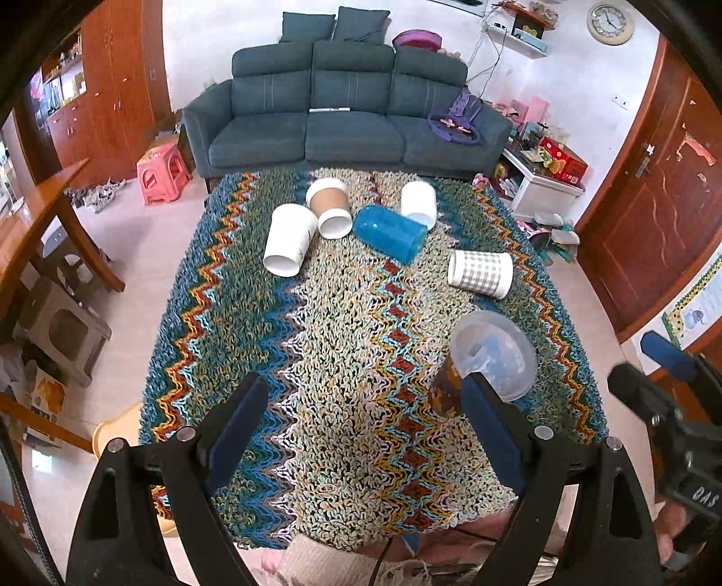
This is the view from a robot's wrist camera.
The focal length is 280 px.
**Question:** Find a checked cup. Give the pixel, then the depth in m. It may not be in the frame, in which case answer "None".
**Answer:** (480, 272), 0.358 m

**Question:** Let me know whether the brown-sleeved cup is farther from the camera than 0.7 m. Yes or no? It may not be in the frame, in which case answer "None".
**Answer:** No.

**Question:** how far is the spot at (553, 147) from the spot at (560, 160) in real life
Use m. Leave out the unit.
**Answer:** 0.121

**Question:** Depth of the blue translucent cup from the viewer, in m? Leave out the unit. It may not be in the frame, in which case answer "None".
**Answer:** 0.385

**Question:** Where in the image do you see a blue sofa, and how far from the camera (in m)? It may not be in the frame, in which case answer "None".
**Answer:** (354, 137), 1.364 m

